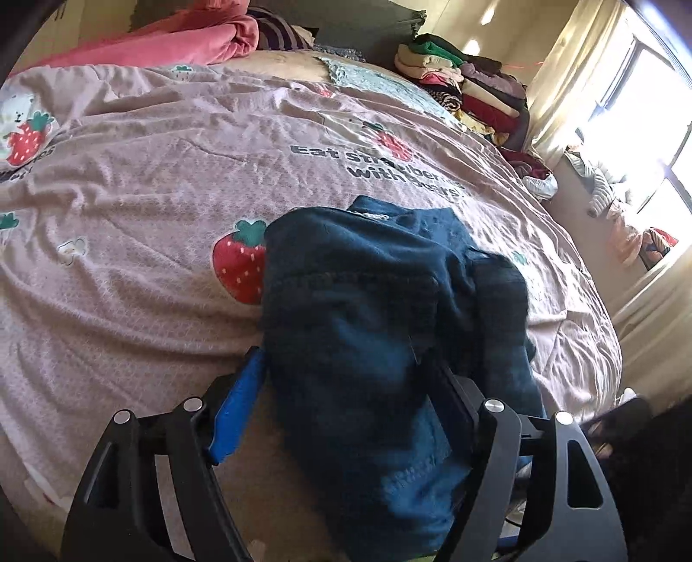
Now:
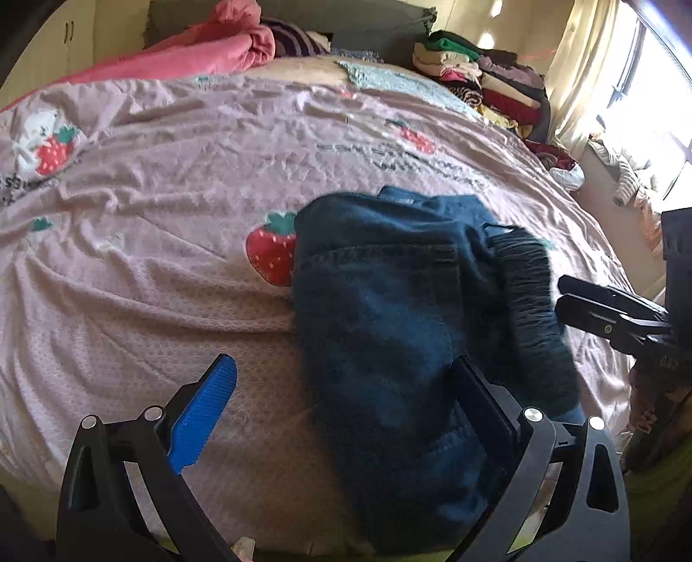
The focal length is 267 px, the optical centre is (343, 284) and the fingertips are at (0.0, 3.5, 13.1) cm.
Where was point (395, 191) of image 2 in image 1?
[369, 202]
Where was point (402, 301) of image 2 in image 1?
[377, 332]
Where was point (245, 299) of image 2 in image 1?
[212, 318]
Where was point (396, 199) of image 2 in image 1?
[371, 213]
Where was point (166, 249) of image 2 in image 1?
[130, 257]
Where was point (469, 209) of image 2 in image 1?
[445, 224]
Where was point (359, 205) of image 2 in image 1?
[334, 224]
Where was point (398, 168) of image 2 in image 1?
[372, 175]
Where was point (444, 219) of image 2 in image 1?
[424, 244]
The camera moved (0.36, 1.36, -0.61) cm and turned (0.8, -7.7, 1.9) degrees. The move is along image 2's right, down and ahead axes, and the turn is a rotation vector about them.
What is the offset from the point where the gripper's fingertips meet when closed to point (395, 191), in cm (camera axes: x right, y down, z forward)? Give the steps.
In image 1: (369, 202)
Lens distortion: too large to triangulate
Depth ≈ 21.0 cm
Right of the camera ≈ 4.3 cm
Down from the camera ≈ -7.8 cm
From the fingertips = (right, down, depth) - fingertips = (4.3, -7.8, 21.0) - (0.0, 3.5, 13.1) = (4.3, -11.3, 7.9) cm
Would the fingertips close on that exact spot? no
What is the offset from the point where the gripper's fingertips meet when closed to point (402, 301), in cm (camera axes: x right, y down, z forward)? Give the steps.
In image 1: (377, 332)
Lens distortion: small
With the camera's turn undone = (377, 332) rotated by (-0.8, 7.7, -1.9) degrees = (416, 335)
Shift in y = 335 - 301 = 34 px
Pixels from centre = 335 - 284 = 51 px
Depth = (focal length · move down - pixels from centre · move ahead) / shift = (267 · 1.36 - 51 · (-0.61)) / 34 = (363.12 - (-31.11)) / 34 = 394.23 / 34 = 11.6 cm
Right of the camera = (x - centre x) · depth / focal length = (402 - 343) · 11.6 / 267 = 2.6 cm
Down from the camera = (y - centre y) · depth / focal length = (301 - 284) · 11.6 / 267 = 0.7 cm
From the fingertips = (right, down, depth) - fingertips = (2.6, 0.7, 11.6) - (0.0, 3.5, 13.1) = (2.6, -2.8, -1.5) cm
Would the fingertips close on that exact spot? no
